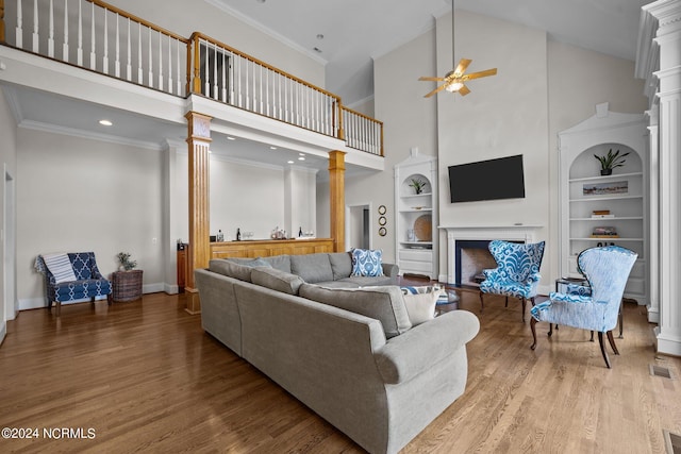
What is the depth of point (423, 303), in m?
1.90
